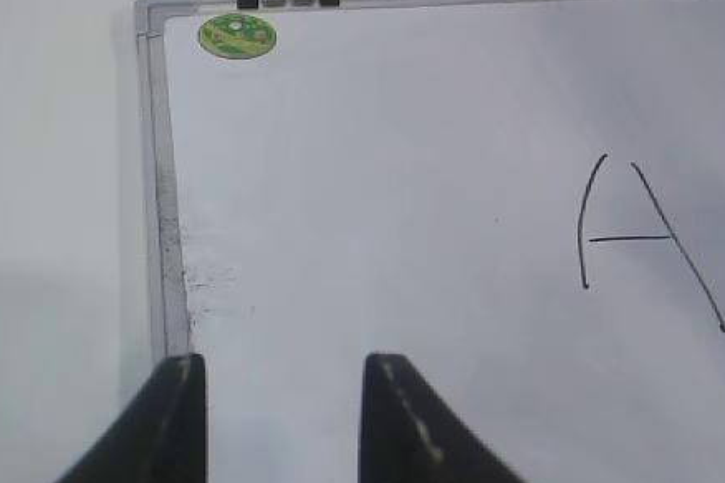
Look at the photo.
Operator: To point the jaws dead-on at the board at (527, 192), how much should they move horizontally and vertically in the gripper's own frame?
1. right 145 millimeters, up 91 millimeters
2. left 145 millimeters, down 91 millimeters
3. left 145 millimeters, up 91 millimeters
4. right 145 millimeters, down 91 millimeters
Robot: 4.
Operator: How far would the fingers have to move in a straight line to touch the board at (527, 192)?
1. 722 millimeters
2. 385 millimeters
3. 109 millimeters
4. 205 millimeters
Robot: 2.
